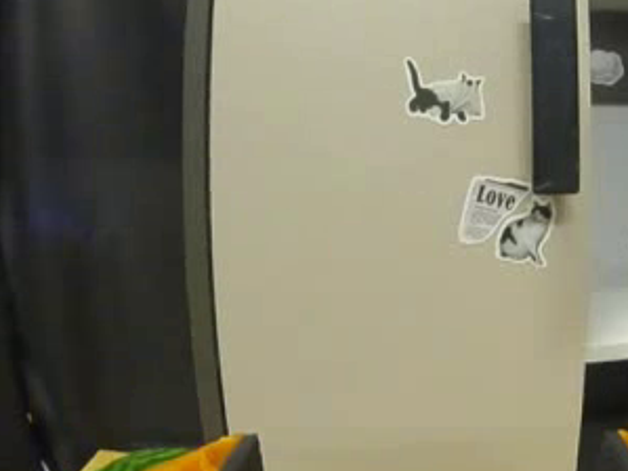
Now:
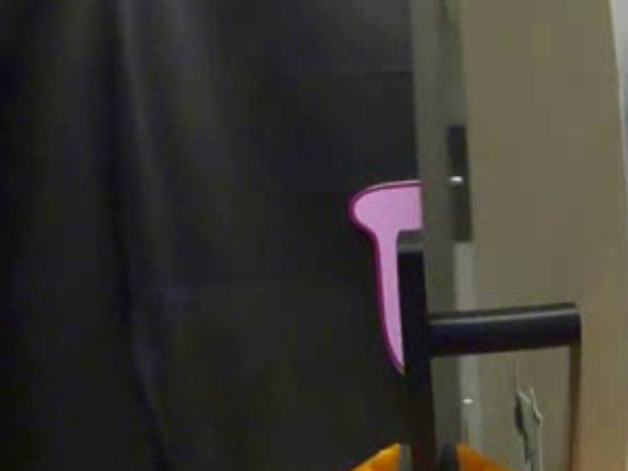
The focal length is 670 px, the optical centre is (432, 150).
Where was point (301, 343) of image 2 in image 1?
[142, 215]
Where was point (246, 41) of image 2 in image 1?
out of view
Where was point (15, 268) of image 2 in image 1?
out of view
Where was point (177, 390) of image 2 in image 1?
[34, 259]
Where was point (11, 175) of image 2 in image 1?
out of view
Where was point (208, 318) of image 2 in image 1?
[65, 190]
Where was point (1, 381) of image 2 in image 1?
out of view
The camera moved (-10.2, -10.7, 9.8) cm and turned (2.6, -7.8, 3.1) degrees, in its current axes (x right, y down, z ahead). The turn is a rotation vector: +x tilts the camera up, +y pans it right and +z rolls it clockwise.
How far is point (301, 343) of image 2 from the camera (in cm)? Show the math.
Same point in image 1: (142, 215)
Lens distortion: too large to triangulate
Depth ~ 75.1 cm
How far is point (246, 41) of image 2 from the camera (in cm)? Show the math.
Same point in image 1: out of view, so can't triangulate
Depth ~ 75.1 cm
